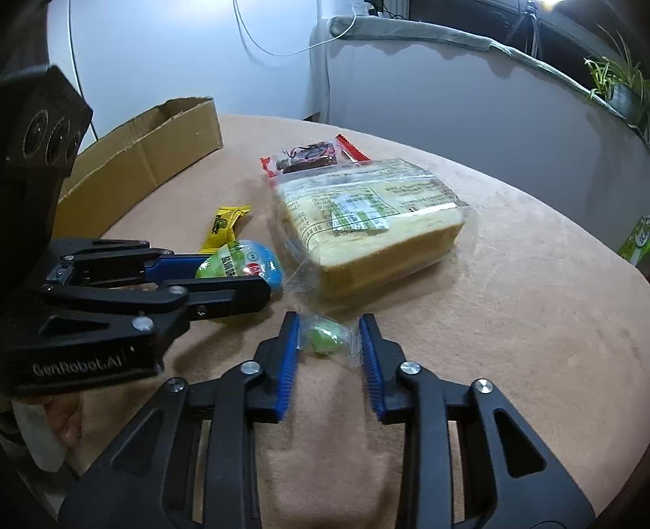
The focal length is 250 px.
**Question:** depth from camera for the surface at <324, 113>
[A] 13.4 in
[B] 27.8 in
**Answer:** [B]

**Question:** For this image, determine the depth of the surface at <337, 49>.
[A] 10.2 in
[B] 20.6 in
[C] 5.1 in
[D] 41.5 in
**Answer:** [B]

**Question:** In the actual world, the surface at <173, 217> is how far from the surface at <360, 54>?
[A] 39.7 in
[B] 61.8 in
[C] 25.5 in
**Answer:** [C]

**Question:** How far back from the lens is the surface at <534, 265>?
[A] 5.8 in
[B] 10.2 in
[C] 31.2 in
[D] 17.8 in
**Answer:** [A]

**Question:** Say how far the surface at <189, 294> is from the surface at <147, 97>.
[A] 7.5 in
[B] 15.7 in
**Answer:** [B]

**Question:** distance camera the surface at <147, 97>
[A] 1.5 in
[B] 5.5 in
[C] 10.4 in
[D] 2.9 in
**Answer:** [C]

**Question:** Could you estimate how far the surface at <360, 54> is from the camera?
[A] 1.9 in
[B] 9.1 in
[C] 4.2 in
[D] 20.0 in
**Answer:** [D]

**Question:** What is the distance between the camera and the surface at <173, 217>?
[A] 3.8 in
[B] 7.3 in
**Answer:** [B]

